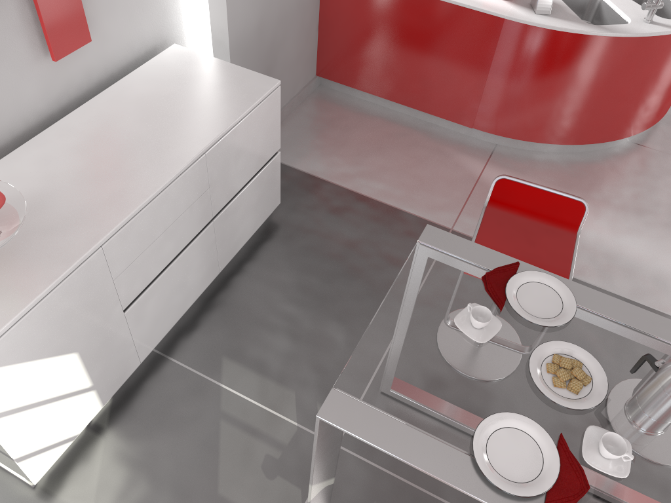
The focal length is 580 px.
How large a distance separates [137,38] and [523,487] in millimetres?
2489

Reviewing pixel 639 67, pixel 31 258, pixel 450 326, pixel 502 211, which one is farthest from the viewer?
pixel 639 67

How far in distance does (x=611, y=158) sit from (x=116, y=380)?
3400 mm

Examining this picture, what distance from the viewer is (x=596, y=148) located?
401 cm

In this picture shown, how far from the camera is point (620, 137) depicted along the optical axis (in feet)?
12.9

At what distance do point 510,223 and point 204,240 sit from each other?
1.34m

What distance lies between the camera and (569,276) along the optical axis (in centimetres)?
221

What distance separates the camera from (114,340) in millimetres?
2290

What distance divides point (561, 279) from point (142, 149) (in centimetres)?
164

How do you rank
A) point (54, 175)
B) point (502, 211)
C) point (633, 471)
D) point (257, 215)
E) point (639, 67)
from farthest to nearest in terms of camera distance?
point (639, 67), point (257, 215), point (502, 211), point (54, 175), point (633, 471)

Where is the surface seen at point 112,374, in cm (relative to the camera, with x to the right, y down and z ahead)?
(-91, 50, 237)

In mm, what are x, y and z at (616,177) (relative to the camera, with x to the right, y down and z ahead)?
(1852, -491, 3833)

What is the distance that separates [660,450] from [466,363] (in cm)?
52

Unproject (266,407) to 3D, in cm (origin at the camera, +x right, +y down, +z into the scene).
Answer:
(-30, 69, 256)

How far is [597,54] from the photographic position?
3390 mm

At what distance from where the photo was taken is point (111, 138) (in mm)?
2346

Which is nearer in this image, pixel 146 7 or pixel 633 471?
pixel 633 471

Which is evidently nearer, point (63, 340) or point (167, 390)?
point (63, 340)

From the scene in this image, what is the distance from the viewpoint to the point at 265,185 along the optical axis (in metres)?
3.02

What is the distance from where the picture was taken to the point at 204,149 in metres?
2.35

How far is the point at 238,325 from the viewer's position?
2837mm

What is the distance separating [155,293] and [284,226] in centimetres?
104
